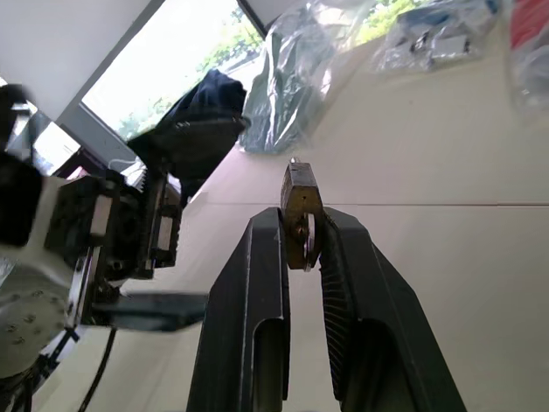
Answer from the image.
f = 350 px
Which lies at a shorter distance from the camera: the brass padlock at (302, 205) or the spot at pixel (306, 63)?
the brass padlock at (302, 205)
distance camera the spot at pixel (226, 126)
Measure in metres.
About 0.163m from the camera.
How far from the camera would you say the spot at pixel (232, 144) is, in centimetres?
Roughly 17.0cm.
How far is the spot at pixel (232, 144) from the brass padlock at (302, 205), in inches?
About 3.6in, straight-line.
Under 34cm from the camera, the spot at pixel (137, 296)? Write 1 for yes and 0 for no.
1
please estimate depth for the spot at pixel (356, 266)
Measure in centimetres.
It's roughly 6.9cm from the lens.
